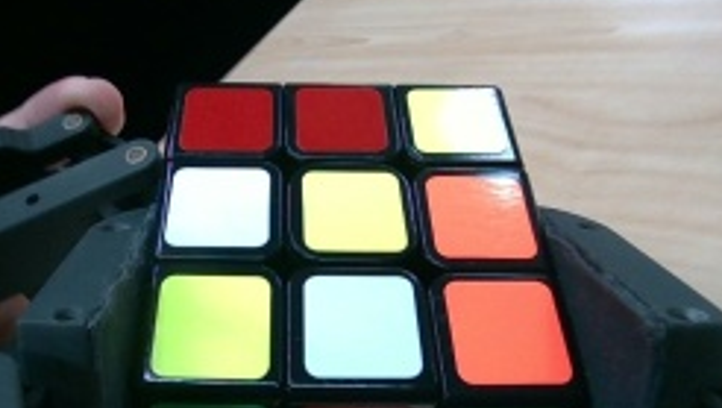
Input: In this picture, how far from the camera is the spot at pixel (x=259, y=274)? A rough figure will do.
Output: 8 cm
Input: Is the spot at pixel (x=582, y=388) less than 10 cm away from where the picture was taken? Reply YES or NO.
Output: YES
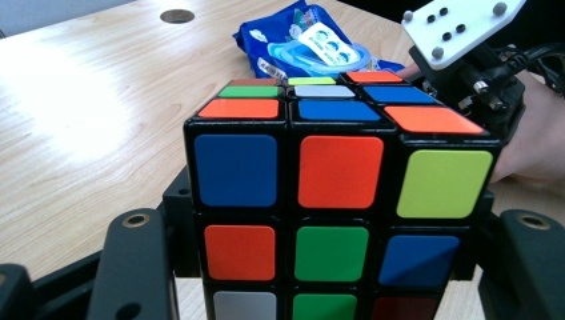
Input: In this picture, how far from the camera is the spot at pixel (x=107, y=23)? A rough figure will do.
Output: 40 cm
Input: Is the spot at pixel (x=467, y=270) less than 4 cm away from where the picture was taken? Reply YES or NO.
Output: NO
